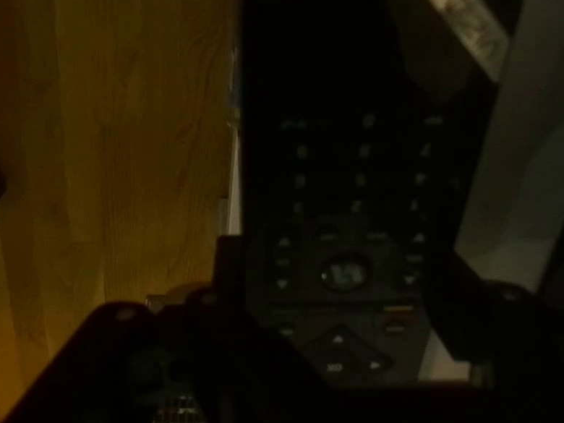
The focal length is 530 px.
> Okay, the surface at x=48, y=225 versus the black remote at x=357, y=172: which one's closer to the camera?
the black remote at x=357, y=172
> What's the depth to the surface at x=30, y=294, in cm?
92 centimetres
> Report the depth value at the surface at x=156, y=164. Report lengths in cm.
81 centimetres
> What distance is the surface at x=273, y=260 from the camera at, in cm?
14 centimetres
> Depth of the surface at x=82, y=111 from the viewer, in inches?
29 inches
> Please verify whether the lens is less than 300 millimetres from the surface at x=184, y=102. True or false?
false
